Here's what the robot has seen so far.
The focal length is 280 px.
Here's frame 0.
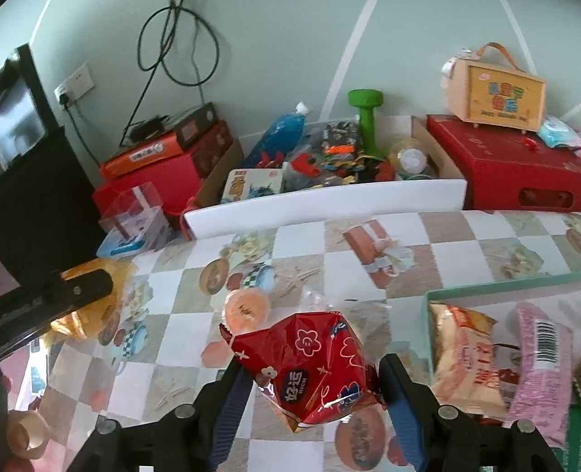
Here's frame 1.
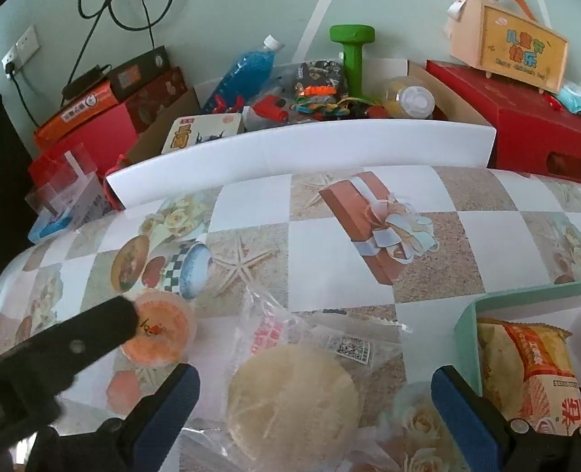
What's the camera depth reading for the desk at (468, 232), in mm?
About 165 millimeters
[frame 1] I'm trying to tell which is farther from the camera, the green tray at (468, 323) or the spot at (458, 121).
The spot at (458, 121)
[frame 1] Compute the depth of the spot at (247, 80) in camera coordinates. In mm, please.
About 403 millimeters
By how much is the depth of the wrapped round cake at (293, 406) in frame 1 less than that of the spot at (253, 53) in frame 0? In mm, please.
422 millimeters
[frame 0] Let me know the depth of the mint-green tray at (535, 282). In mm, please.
About 192 millimeters
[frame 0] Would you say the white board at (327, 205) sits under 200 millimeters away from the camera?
No
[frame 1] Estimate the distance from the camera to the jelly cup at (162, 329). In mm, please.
About 135 millimeters
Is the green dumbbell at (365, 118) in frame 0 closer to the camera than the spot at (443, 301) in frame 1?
No
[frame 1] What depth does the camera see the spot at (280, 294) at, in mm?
About 162 millimeters
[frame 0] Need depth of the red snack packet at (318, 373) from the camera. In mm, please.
About 95 millimeters
